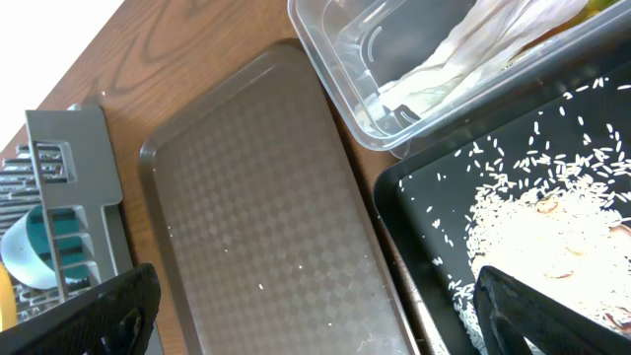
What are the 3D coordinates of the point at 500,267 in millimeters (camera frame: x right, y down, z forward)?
(146, 71, 246)

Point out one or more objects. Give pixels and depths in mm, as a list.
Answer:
- black tray [424, 227]: 275 mm

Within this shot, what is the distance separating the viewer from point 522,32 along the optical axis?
0.211 meters

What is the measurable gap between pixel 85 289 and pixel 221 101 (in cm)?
30.9

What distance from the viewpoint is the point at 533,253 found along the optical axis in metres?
0.235

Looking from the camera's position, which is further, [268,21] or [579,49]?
[268,21]

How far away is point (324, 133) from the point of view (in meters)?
0.315

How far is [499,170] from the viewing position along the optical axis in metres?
0.246

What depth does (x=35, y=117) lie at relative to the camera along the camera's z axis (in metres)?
0.427

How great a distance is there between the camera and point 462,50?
22.7 centimetres

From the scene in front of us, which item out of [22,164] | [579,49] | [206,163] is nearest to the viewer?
[579,49]

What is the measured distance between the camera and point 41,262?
0.385 m

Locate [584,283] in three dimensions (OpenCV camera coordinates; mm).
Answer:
(190, 75, 222)

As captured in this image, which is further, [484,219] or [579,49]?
[484,219]

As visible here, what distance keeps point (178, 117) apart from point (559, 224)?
0.415 metres

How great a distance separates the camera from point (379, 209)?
0.840 ft

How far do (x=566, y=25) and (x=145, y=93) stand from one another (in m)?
0.472

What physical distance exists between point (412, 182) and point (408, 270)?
76 mm
